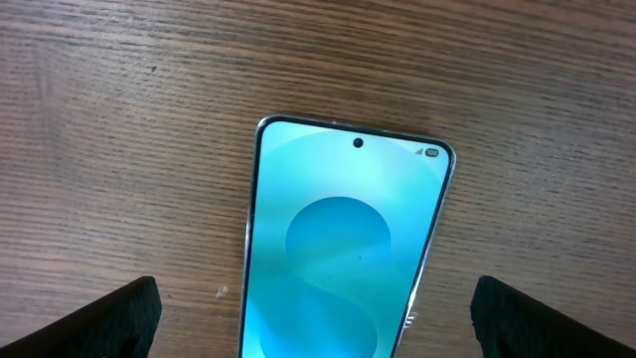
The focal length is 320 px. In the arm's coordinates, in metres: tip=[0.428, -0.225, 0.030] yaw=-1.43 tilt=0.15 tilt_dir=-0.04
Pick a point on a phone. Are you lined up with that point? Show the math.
Phone: pixel (350, 180)
Spot straight below the gripper: (313, 244)
Error right in the picture ~ 0.013 m
Error up in the picture ~ 0.025 m
Picture right, in the arm's axes = (cos(yaw), sin(yaw)) = (cos(-1.43), sin(-1.43)) = (0.140, -0.990)
Picture up, in the arm's axes = (-sin(yaw), cos(yaw)) = (0.990, 0.140)
Move = error right * picture right + error up * picture up = 0.013 * (0.140, -0.990) + 0.025 * (0.990, 0.140) = (0.027, -0.009) m
Target = tip + move = (0.428, -0.225) + (0.027, -0.009) = (0.455, -0.234) m
Distance to move = sqrt(0.027**2 + (-0.009)**2) = 0.028 m
Lined up (within 0.02 m)? 0.028 >= 0.02, so no
